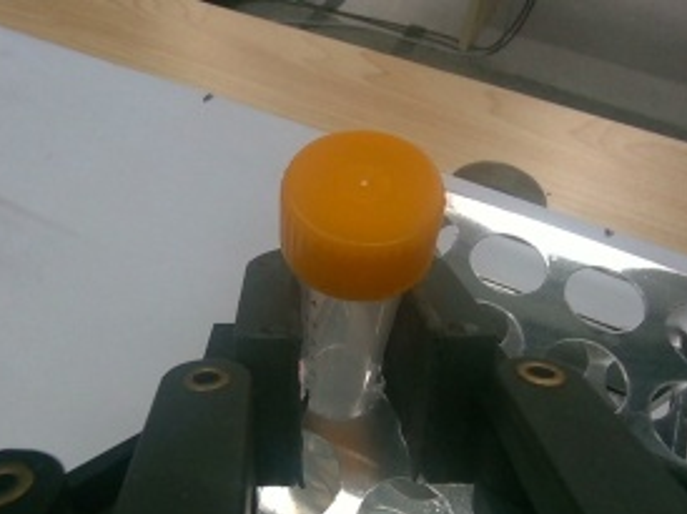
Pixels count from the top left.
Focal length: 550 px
<question>Hey, how wide's the orange cap, in m? Answer in JSON.</question>
<answer>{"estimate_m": 0.018}</answer>
